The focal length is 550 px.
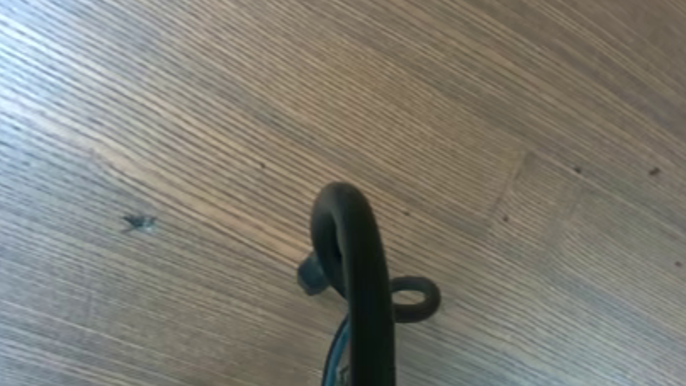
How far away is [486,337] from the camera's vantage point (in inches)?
10.20

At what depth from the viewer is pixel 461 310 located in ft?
0.839

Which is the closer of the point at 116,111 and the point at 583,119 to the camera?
the point at 116,111

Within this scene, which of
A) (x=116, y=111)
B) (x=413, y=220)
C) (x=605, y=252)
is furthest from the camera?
(x=605, y=252)

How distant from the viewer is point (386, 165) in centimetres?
24.6

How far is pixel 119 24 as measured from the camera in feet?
0.724

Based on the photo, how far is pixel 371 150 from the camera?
0.802 ft

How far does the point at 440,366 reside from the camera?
0.834ft

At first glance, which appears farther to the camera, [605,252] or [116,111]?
[605,252]

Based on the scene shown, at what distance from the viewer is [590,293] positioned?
27.2 cm

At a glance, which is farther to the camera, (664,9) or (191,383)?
(664,9)

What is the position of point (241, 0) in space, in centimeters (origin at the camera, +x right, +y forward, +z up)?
(-4.0, 23.1, 7.7)

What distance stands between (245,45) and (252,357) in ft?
0.427

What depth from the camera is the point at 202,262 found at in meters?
0.229

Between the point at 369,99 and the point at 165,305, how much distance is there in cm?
12.1

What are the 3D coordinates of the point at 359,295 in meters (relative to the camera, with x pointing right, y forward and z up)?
(0.002, 0.080, -0.015)

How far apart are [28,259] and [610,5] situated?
0.283 meters

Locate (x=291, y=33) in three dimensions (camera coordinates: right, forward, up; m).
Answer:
(-0.021, 0.236, 0.066)

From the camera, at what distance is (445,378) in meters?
0.255

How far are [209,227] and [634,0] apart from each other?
233 millimetres

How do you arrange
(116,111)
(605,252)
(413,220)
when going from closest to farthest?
(116,111) < (413,220) < (605,252)

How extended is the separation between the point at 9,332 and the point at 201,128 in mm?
107

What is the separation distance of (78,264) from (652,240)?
0.274 m
